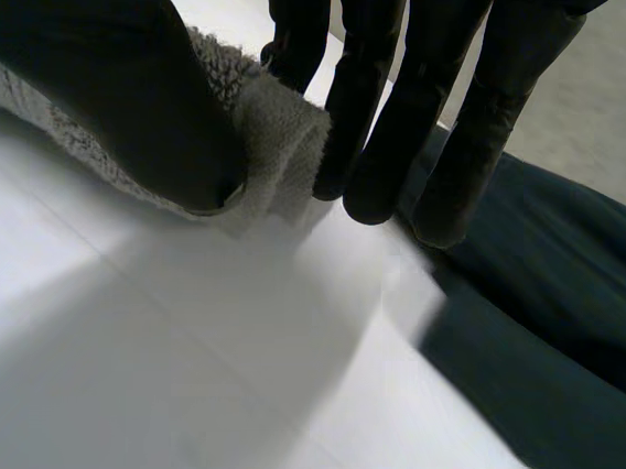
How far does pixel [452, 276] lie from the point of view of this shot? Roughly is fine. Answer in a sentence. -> Pixel [452, 276] is at a depth of 10 in.
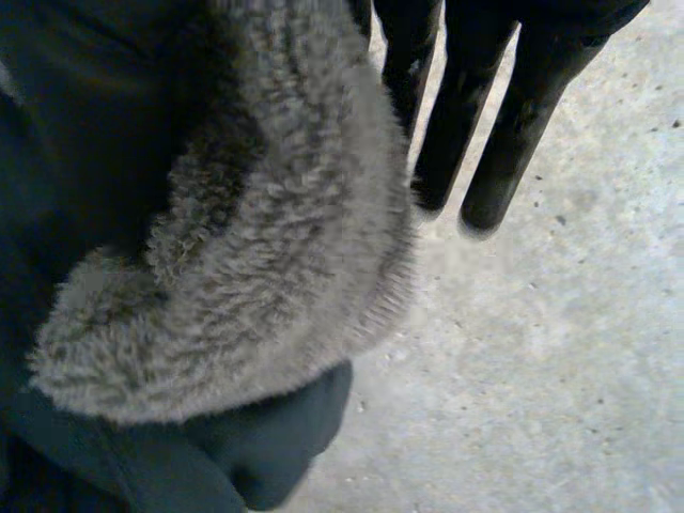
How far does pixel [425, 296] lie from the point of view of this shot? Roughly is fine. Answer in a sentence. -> Pixel [425, 296] is at a depth of 21 in.
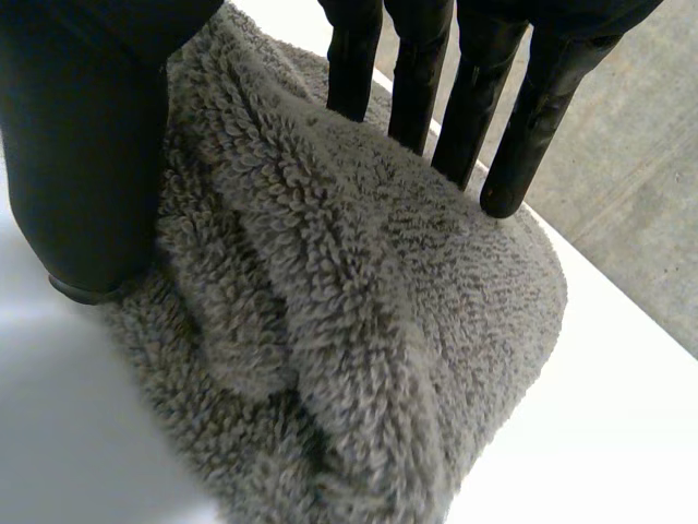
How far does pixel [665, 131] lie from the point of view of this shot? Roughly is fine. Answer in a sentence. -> Pixel [665, 131] is at a depth of 22 in.
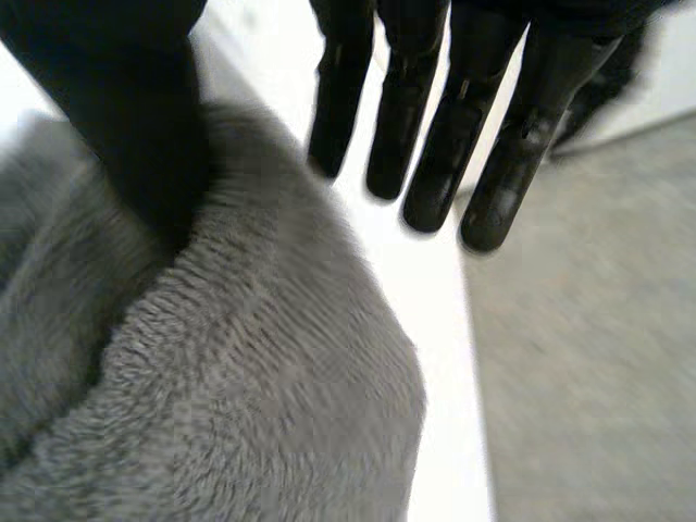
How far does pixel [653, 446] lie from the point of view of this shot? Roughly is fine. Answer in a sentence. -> Pixel [653, 446] is at a depth of 21 in.
